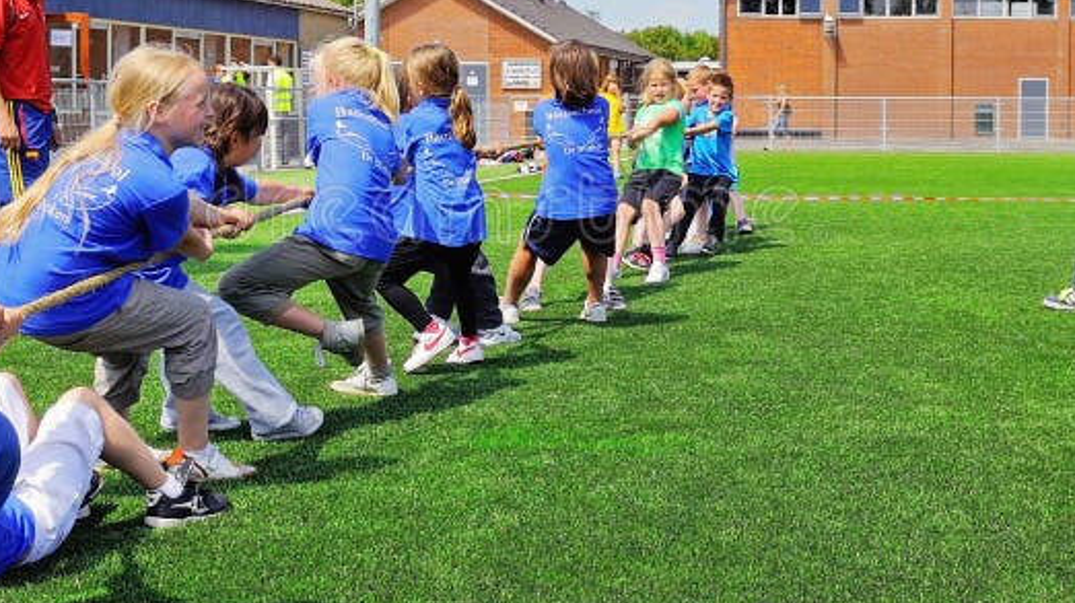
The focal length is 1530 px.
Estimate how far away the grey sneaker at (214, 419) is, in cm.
601.6
